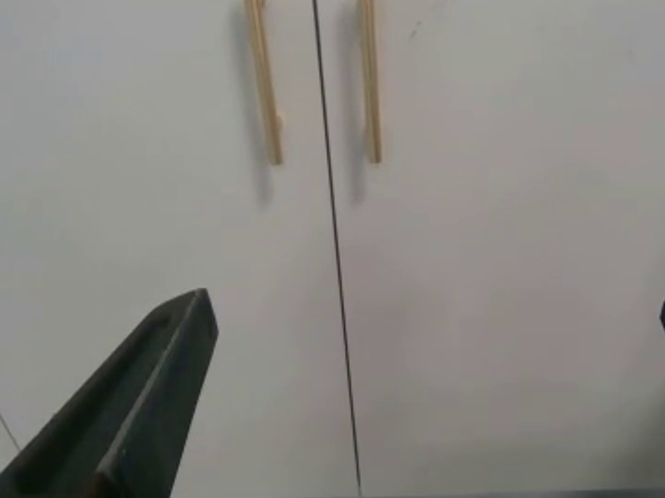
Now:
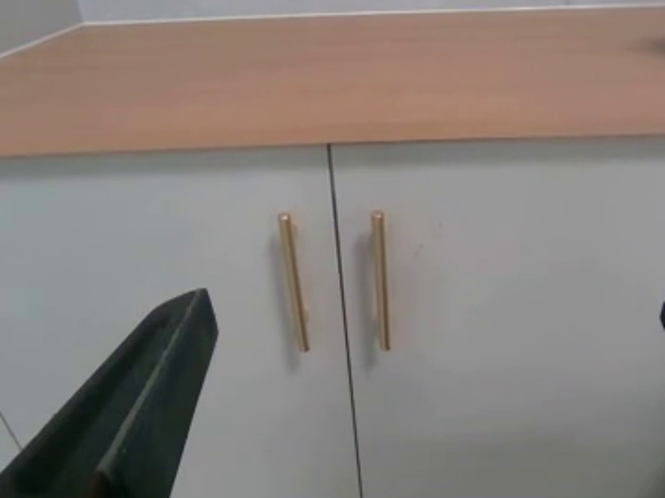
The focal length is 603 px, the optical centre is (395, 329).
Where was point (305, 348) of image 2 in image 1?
[278, 161]
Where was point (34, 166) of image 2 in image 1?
out of view
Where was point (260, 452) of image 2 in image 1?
[230, 320]
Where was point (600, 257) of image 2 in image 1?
[634, 42]
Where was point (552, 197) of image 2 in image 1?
out of view
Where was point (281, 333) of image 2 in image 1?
[250, 150]
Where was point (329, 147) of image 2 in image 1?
out of view
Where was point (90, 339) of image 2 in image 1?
[21, 158]
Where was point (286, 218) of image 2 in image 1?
out of view
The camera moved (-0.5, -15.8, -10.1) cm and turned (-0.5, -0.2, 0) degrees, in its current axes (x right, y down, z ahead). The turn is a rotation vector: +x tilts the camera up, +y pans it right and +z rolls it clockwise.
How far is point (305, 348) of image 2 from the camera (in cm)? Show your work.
In image 1: (278, 161)
Lens distortion: small
Corrected for the turn = (278, 161) rotated by (0.5, 0.2, 0) degrees = (280, 155)
Disparity in y = 155 - 348 = -193 px
Pixels from centre = 155 - 329 = -174 px
Depth = (focal length × move down - pixels from centre × move ahead) / disparity = (603 × (-15.8) - (-174) × (-10.1)) / (-193) = (-9527.4 - 1757.4) / (-193) = -11284.8 / (-193) = 58.5 cm
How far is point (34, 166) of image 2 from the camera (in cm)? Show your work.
In image 1: out of view, so can't triangulate
Depth ≈ 49.8 cm
